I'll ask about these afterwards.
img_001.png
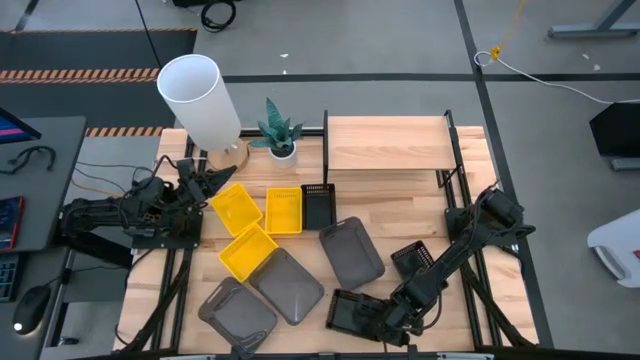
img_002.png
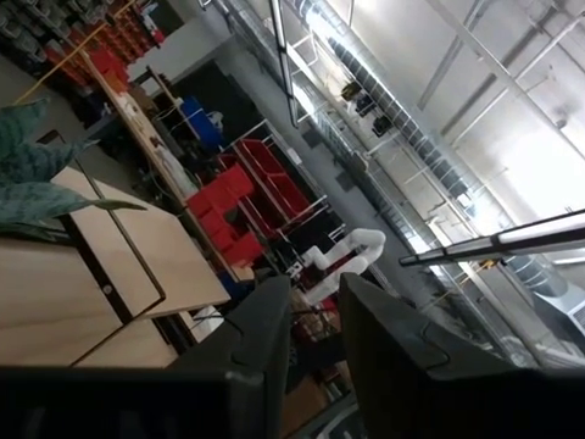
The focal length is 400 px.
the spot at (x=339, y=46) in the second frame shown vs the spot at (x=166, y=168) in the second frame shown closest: spot at (x=166, y=168) in the second frame shown
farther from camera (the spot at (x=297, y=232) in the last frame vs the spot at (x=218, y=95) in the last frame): spot at (x=218, y=95) in the last frame
